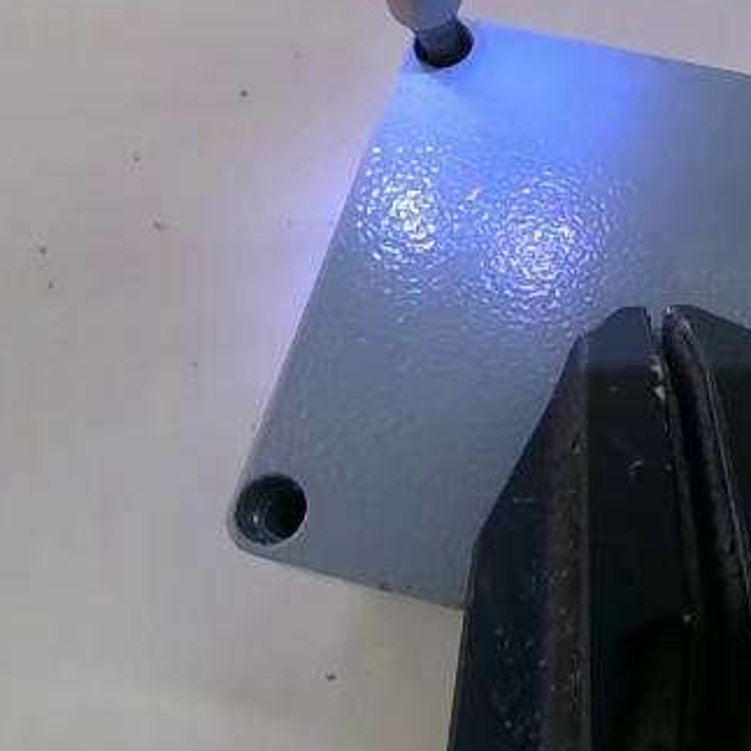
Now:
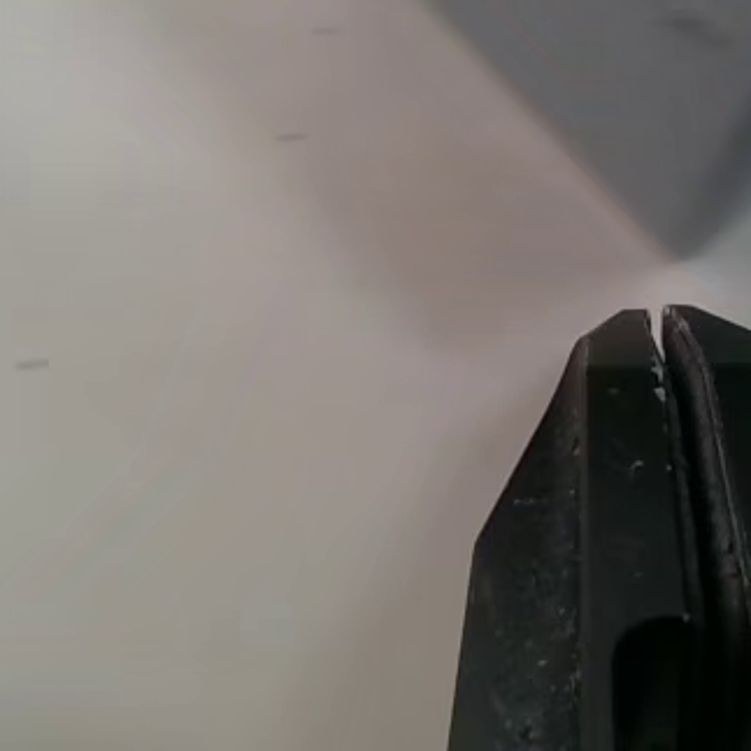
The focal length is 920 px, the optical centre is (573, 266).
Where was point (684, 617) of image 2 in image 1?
on the gripper
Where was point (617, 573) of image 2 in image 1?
on the gripper
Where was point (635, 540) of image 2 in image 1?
on the gripper
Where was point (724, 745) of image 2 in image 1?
on the gripper
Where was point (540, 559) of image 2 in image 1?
on the gripper
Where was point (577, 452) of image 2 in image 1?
on the gripper
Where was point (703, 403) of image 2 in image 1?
on the gripper
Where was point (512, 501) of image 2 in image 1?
on the gripper
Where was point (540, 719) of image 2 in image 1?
on the gripper
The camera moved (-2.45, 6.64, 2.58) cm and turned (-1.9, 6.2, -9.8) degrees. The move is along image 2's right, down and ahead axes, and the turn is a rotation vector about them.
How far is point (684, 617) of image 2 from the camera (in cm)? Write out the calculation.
Match in image 1: it moves with the camera, so can't triangulate
Depth ≈ 5.8 cm
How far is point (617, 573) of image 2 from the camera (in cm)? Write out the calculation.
Match in image 1: it moves with the camera, so can't triangulate
Depth ≈ 6.0 cm
